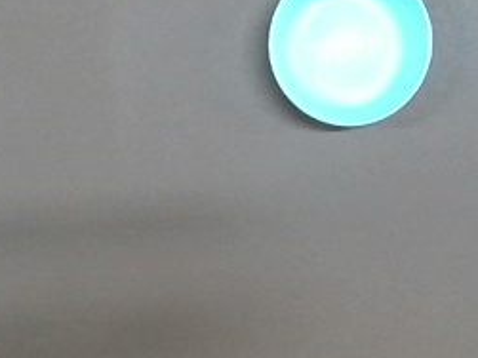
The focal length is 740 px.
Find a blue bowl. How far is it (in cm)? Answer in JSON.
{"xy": [351, 42], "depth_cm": 57.7}
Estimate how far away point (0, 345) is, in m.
0.62
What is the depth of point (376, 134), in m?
0.59
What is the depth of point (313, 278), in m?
0.61
